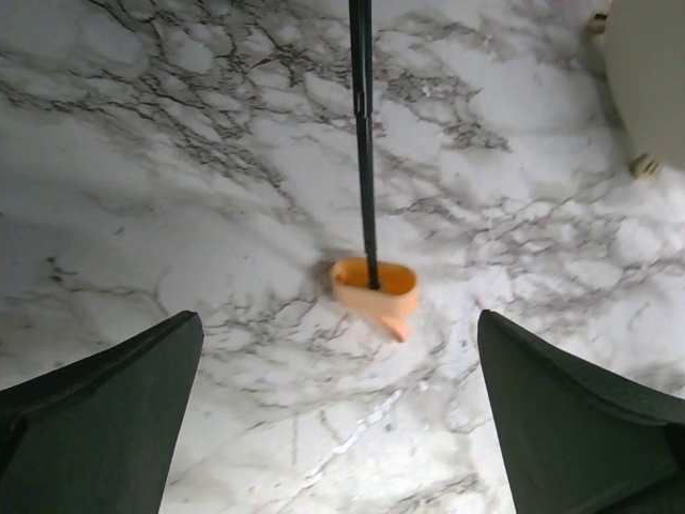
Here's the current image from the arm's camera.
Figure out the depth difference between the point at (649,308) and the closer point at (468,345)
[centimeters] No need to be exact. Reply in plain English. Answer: Looks like 9 centimeters.
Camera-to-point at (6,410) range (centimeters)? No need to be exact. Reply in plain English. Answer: 7 centimeters or so.
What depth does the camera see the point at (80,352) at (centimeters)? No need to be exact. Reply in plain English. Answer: About 24 centimeters.
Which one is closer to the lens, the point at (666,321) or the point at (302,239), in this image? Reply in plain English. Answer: It's the point at (302,239).
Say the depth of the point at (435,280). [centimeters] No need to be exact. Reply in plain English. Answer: Roughly 34 centimeters from the viewpoint.
